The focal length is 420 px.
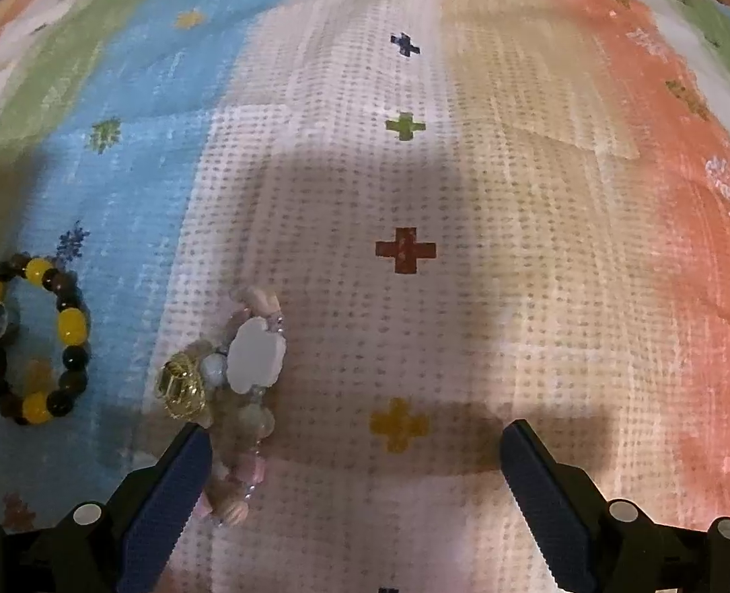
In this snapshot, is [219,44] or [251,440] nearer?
[251,440]

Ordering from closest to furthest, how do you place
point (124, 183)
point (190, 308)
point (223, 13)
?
1. point (190, 308)
2. point (124, 183)
3. point (223, 13)

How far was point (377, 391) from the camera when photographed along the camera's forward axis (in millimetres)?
119

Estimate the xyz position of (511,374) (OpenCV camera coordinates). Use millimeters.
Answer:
(45, 24, 121)

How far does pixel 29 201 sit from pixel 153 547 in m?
0.180

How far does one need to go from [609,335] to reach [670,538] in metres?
0.081

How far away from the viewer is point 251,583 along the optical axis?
9.8 cm

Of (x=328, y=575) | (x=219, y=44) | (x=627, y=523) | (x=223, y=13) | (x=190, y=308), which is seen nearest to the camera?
(x=627, y=523)

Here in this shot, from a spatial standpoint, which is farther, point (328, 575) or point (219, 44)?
point (219, 44)

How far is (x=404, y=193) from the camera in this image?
145mm

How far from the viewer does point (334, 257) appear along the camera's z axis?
0.446ft

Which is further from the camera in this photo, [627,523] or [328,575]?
[328,575]

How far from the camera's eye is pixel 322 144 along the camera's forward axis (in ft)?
0.503

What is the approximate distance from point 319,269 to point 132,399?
3.04 inches

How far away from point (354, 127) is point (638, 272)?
12.6 centimetres

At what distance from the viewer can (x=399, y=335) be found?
0.413ft

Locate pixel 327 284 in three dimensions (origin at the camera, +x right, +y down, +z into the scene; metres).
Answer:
(-0.012, -0.004, 0.132)

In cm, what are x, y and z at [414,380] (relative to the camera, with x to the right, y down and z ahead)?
(1.5, 2.5, 12.1)

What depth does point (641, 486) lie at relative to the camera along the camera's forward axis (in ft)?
0.354

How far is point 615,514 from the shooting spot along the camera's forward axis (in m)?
0.064

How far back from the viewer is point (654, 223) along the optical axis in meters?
0.145

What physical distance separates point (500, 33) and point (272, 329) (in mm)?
201

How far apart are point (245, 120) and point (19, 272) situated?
123 millimetres
